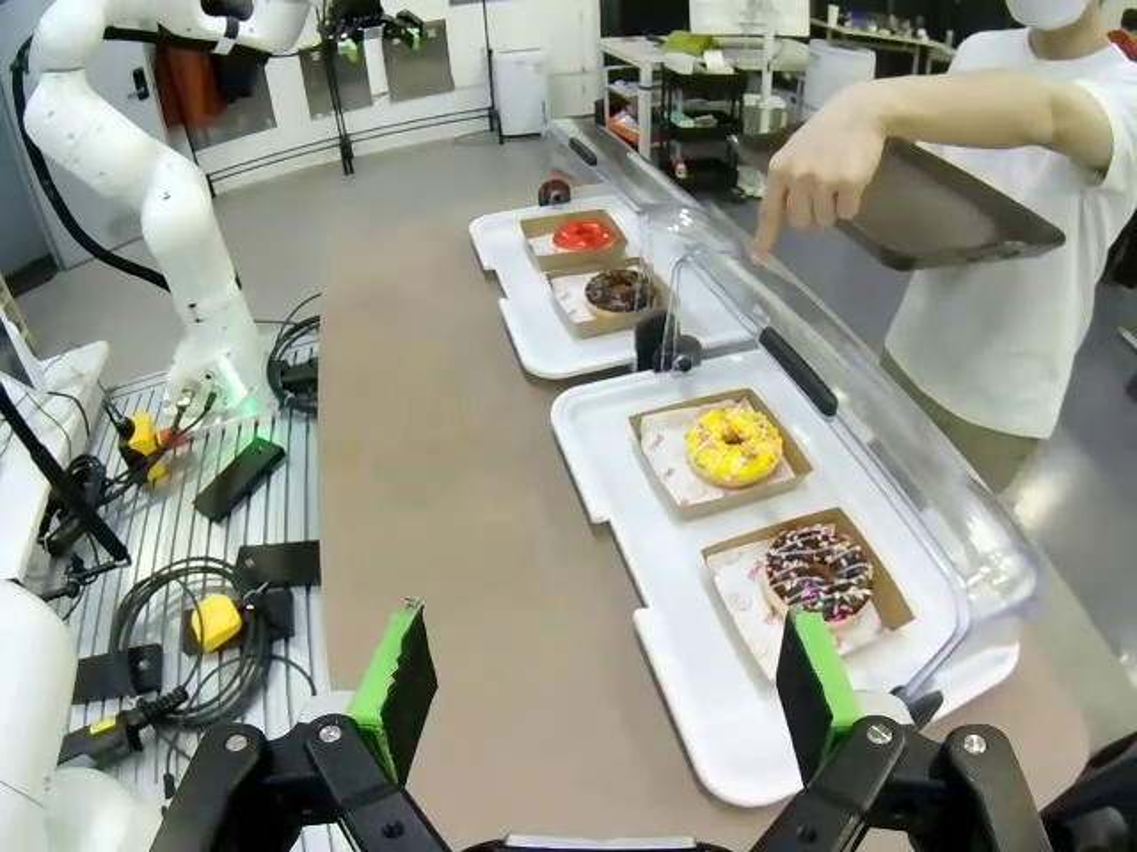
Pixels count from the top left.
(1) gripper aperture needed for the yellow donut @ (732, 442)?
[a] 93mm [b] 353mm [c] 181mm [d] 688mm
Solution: [a] 93mm
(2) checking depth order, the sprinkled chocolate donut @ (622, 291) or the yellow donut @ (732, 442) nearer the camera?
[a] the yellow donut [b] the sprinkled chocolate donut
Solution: [a] the yellow donut
